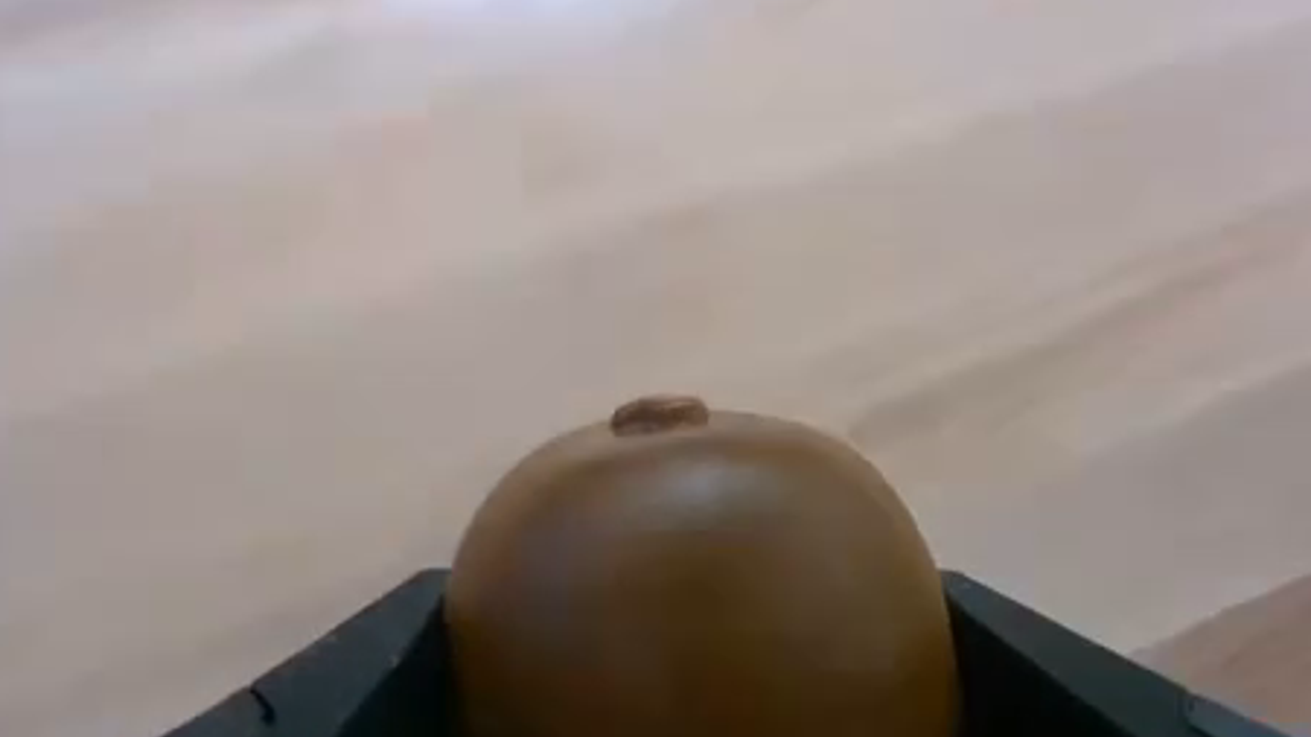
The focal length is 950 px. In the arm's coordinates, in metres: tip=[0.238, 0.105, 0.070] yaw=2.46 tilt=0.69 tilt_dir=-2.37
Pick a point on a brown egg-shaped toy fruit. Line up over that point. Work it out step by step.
Brown egg-shaped toy fruit: pixel (697, 665)
Spot straight below the gripper: (708, 620)
Error right in the image ~ -0.006 m
Error up in the image ~ -0.009 m
Image right, in the arm's axes = (cos(yaw), sin(yaw)) = (cos(2.46), sin(2.46)) = (-0.777, 0.630)
Image up, in the arm's axes = (-sin(yaw), cos(yaw)) = (-0.630, -0.777)
Move = error right * image right + error up * image up = -0.006 * (-0.777, 0.630) + (-0.009) * (-0.630, -0.777) = (0.010, 0.003) m
Target = tip + move = (0.238, 0.105) + (0.010, 0.003) = (0.248, 0.108) m
Distance to move = sqrt(0.010**2 + 0.003**2) = 0.010 m
Lined up before moving (within 0.02 m)? 0.010 < 0.02, so yes
